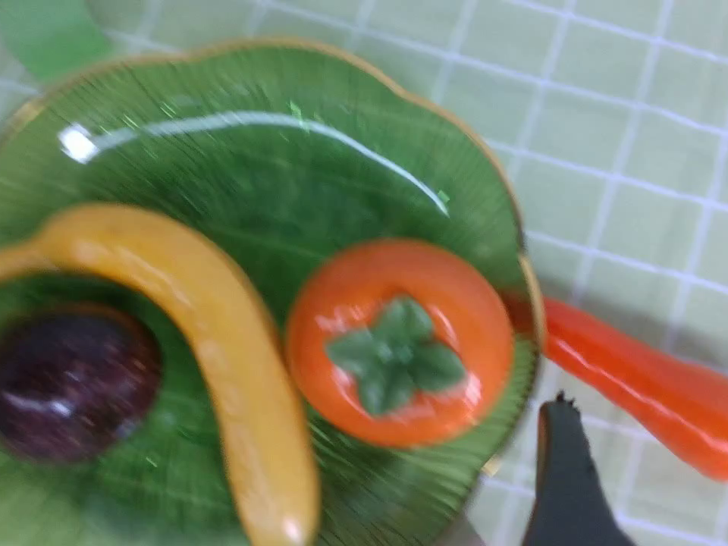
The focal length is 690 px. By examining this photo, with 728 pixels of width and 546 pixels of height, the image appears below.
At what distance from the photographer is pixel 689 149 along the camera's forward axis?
1.054 feet

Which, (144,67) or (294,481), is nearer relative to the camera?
(294,481)

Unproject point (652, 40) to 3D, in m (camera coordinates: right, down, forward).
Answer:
(0.143, -0.115, 0.334)

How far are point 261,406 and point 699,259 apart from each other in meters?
0.21

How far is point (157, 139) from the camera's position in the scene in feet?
0.99

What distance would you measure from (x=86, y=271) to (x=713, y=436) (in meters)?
0.25

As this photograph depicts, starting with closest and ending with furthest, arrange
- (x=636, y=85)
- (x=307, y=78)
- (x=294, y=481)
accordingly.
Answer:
(x=294, y=481), (x=307, y=78), (x=636, y=85)

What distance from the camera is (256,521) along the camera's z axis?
0.25 m

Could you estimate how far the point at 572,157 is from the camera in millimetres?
322

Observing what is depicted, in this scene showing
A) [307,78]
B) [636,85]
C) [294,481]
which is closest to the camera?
[294,481]

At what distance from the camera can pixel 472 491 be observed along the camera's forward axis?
0.26 meters

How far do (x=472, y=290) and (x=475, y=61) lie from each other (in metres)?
0.14

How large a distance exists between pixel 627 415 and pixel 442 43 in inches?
7.64

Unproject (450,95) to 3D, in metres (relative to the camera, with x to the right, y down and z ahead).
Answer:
(0.041, -0.084, 0.325)

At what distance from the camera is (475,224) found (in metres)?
0.29

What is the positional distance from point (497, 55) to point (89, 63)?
0.19 meters

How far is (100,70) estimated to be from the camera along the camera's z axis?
11.09 inches

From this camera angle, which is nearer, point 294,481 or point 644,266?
point 294,481

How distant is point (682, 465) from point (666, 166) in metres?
0.14

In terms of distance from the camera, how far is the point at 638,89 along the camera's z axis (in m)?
0.33

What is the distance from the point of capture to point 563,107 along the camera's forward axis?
0.33m

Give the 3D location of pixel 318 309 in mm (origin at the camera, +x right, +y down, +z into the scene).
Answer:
(-16, 13, 243)
